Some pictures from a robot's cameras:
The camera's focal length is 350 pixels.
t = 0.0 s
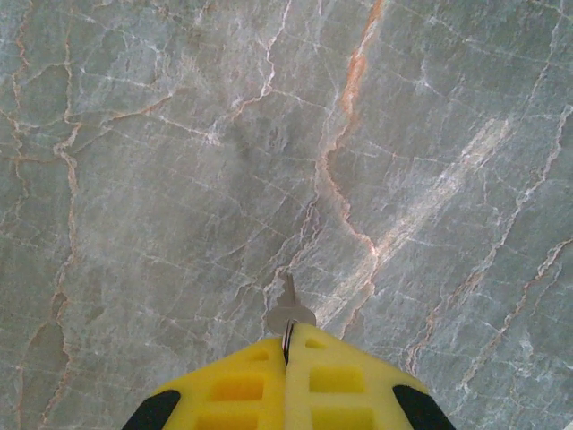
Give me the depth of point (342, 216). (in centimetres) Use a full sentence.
The estimated depth of point (342, 216) from the camera is 13.6cm.

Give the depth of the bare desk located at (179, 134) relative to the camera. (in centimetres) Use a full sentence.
Looking through the camera, the bare desk located at (179, 134) is about 12.6cm away.

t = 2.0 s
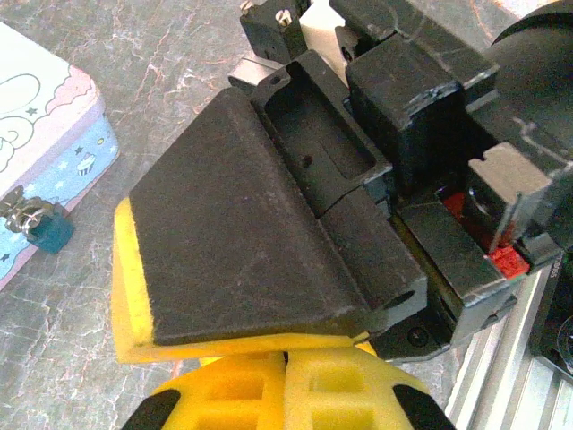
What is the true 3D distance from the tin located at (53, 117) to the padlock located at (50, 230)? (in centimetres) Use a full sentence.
A string stretched from the tin located at (53, 117) to the padlock located at (50, 230) would measure 7.3cm.

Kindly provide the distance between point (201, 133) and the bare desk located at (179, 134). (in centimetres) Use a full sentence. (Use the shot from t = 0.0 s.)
The estimated distance from the bare desk located at (179, 134) to point (201, 133) is 0.8cm.

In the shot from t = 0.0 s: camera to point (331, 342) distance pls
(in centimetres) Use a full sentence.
The camera sees point (331, 342) at a depth of 8.0cm.

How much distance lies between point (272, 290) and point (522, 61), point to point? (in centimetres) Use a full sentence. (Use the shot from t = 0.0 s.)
The distance from point (272, 290) to point (522, 61) is 12.7cm.

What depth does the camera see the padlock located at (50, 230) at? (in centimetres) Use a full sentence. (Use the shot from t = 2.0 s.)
The distance between the lens and the padlock located at (50, 230) is 22.7cm.

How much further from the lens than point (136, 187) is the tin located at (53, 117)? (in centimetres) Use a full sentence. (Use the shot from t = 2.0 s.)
Along the viewing axis, the tin located at (53, 117) lies beyond point (136, 187) by 12.0cm.

